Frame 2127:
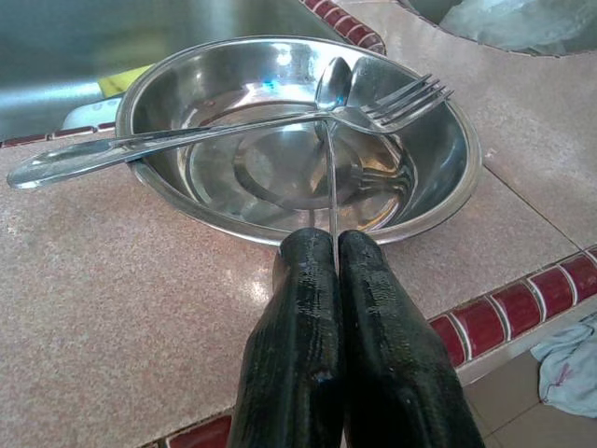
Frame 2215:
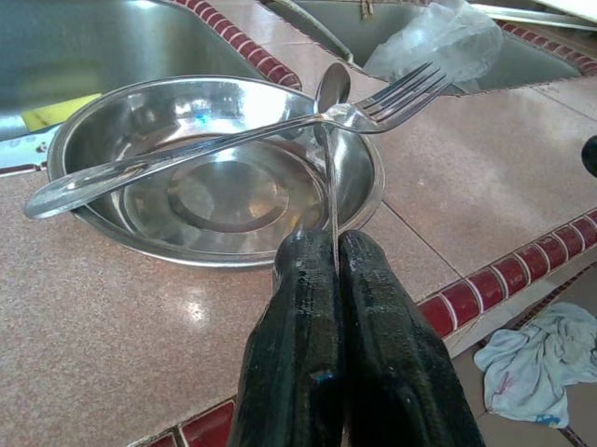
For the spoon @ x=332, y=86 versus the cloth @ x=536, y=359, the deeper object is the cloth.
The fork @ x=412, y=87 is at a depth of 0.189m.
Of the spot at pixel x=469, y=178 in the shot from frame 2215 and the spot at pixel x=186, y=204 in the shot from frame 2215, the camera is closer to the spot at pixel x=186, y=204 in the shot from frame 2215.
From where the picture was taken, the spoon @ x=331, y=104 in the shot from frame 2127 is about 0.211m away.
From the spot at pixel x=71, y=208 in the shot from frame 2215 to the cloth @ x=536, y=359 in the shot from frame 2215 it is 1.143m.
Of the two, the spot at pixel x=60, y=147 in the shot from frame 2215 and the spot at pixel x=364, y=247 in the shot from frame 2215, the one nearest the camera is the spot at pixel x=364, y=247 in the shot from frame 2215.
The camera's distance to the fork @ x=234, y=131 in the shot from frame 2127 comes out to 0.176m.
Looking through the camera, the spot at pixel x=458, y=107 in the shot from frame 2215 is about 0.327m away.
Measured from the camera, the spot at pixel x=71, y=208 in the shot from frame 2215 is 0.144m away.
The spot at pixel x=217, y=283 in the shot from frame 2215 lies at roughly 0.157m from the camera.
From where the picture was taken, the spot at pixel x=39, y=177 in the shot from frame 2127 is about 0.131m away.
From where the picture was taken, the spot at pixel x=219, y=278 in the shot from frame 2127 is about 0.137m away.
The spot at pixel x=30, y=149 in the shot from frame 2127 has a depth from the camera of 0.171m.
